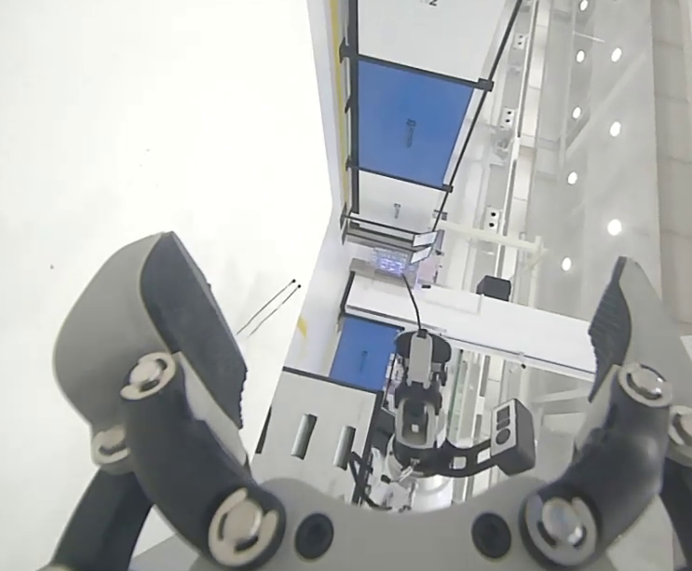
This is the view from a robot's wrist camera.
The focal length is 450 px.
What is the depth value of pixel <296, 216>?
2.3 feet
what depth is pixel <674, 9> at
12.7 feet
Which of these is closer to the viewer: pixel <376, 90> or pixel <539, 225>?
pixel <376, 90>
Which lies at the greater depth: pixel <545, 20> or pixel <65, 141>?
pixel <545, 20>
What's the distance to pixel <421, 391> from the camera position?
1.4 feet
